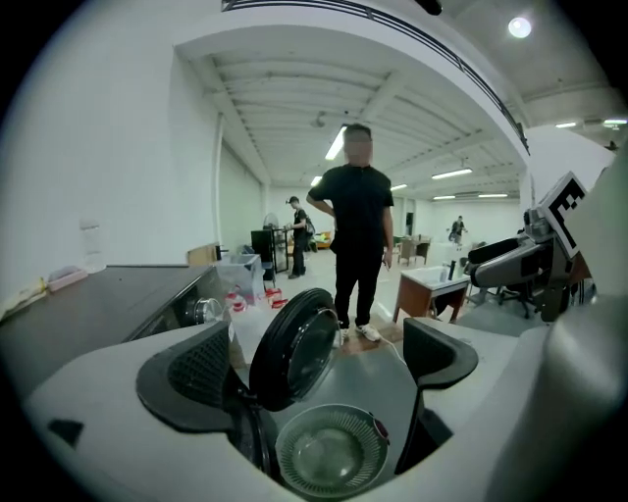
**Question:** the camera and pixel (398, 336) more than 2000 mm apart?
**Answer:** No.

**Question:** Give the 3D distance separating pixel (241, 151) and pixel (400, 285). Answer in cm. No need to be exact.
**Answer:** 353 cm.

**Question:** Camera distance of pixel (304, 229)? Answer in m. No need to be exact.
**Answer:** 2.93 m.

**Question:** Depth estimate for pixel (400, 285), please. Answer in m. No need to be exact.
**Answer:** 1.31 m.

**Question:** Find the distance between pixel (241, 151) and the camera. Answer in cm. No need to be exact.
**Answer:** 251 cm.

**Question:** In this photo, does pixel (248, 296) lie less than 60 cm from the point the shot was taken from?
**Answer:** No.

